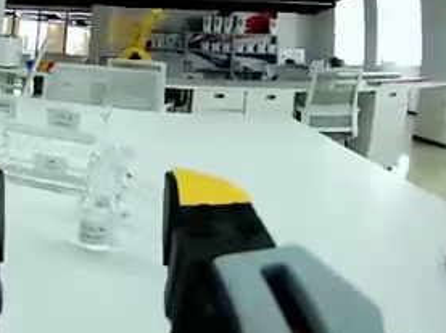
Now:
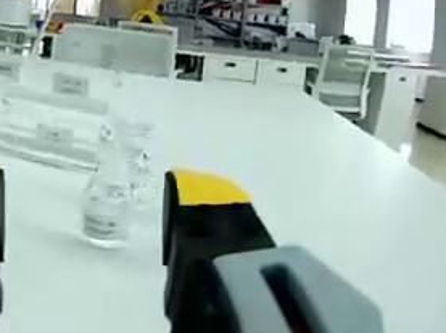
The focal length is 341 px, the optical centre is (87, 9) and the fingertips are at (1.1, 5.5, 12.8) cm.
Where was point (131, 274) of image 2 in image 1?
[124, 277]
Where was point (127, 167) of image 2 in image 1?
[114, 181]
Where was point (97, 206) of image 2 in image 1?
[90, 215]
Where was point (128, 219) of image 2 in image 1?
[116, 228]
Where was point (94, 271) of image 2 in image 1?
[89, 274]
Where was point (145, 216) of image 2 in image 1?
[131, 227]
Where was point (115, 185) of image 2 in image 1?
[103, 196]
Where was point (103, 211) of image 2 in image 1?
[95, 219]
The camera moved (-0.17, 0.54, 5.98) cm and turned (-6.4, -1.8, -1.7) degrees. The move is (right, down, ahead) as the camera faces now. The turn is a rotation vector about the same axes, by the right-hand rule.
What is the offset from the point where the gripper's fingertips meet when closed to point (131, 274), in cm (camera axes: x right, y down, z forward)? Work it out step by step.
Match in image 1: (124, 277)
Lens distortion: too large to triangulate
Estimated depth ≈ 20.5 cm
Right of the camera ≈ 3.4 cm
Down from the camera ≈ 20.8 cm
From the fingertips = (right, down, depth) − fingertips = (3.4, 20.8, 20.5) − (1.1, 5.5, 12.8) = (2.3, 15.3, 7.7) cm
Between the fingers? no
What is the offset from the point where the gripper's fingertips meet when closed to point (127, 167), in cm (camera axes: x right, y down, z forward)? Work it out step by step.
Match in image 1: (114, 181)
Lens distortion: too large to triangulate
Estimated depth ≈ 26.3 cm
Right of the camera ≈ 3.3 cm
Down from the camera ≈ 13.4 cm
From the fingertips = (right, down, depth) − fingertips = (3.3, 13.4, 26.3) − (1.1, 5.5, 12.8) = (2.2, 7.9, 13.5) cm
Between the fingers? no
